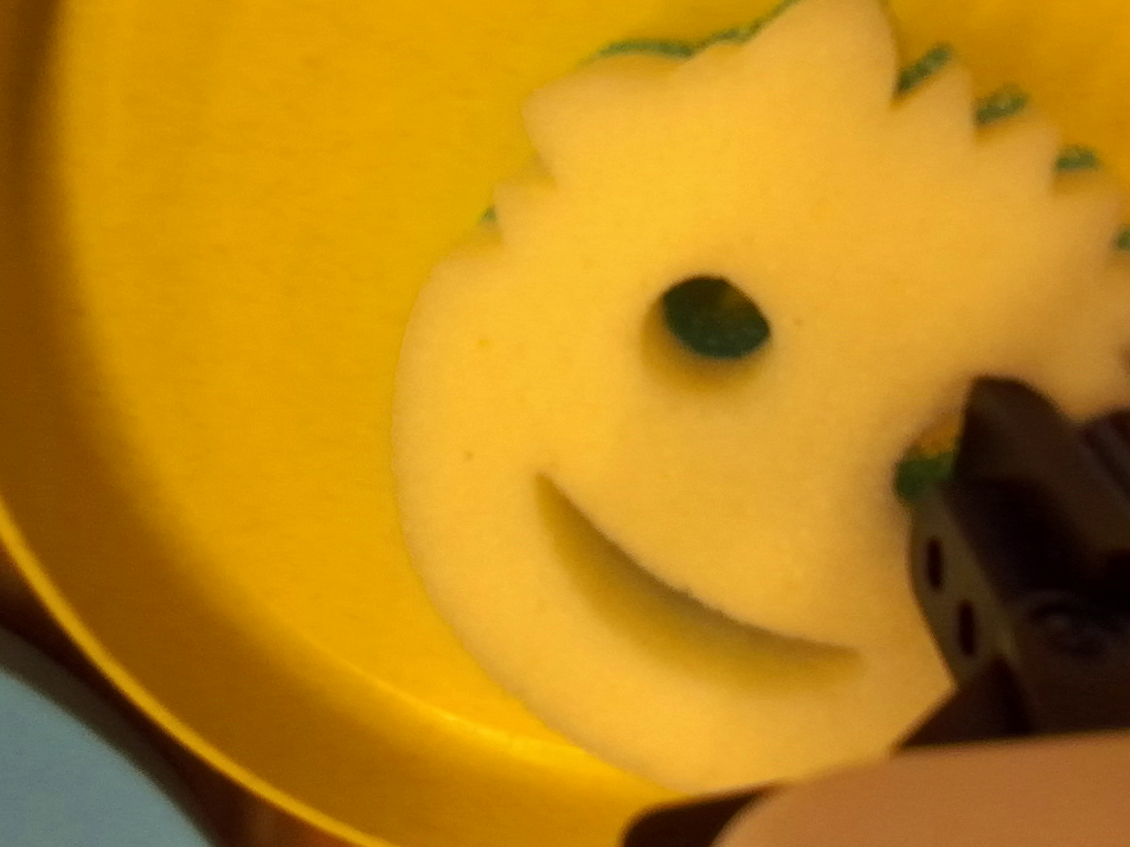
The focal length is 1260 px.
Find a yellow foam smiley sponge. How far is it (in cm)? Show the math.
Position in the image: (806, 239)
Edges: (528, 705), (958, 68)
Apparent size = sqrt((958 - 528)^2 + (705 - 68)^2) = 769 px
True size: about 9.4 cm
Depth = focal length * true size / apparent size = 1260 * 9.4 / 769 = 15.4 cm
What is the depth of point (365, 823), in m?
0.22
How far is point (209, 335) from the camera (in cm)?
19.0
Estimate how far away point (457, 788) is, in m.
0.23
